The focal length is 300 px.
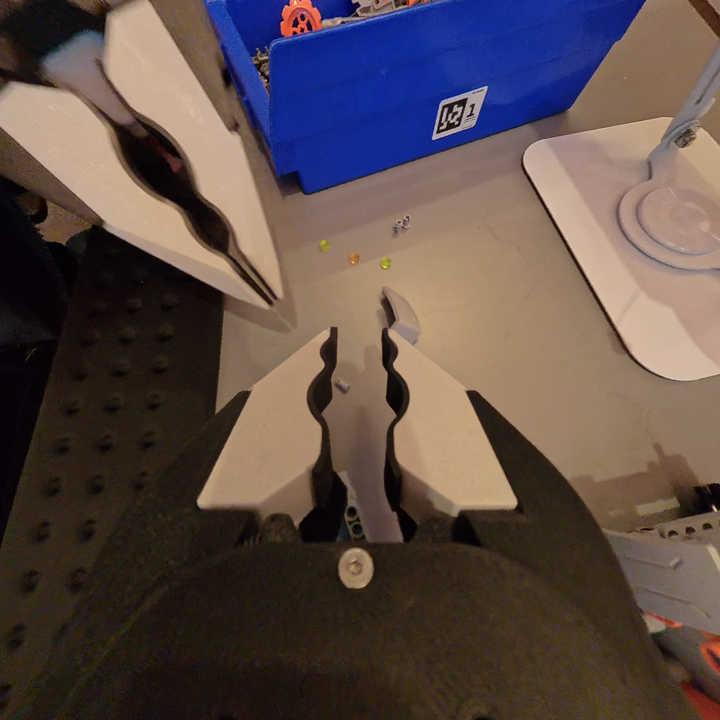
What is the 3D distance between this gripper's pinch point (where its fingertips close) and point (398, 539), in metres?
0.118

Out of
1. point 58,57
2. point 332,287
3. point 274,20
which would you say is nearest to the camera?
point 58,57

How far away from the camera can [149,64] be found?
101mm

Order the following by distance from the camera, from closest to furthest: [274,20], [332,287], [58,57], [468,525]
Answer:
[468,525] < [58,57] < [332,287] < [274,20]

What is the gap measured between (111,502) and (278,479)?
15.3cm

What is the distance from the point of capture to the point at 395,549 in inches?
2.04

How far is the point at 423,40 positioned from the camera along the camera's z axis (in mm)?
180

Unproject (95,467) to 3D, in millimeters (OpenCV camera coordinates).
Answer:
(-144, 59, 165)

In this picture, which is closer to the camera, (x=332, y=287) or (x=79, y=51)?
(x=79, y=51)

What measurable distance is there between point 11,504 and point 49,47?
213 mm

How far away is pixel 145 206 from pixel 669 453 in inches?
11.62

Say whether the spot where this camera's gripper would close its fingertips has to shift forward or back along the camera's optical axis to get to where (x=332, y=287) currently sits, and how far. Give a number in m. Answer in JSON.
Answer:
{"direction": "forward", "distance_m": 0.073}

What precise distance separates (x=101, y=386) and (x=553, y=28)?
0.374 metres

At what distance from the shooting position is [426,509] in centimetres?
6.9

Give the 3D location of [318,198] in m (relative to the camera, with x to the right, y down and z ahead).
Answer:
(-0.035, -0.136, 0.255)

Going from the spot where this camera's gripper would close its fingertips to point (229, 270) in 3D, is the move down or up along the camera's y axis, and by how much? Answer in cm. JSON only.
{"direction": "up", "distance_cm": 2.2}

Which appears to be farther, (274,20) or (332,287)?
(274,20)

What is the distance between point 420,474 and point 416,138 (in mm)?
273

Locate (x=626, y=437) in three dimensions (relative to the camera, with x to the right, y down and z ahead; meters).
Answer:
(0.162, 0.047, 0.184)

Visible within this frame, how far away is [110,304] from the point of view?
0.655 ft

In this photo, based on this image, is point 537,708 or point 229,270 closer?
point 537,708

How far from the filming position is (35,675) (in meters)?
0.135

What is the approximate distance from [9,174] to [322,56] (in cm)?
15.8

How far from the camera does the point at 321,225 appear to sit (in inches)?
9.65

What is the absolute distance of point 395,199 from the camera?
253 mm

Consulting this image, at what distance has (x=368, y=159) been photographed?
24.6cm

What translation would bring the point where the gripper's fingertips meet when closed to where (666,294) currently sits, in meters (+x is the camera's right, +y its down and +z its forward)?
(0.215, -0.031, 0.060)
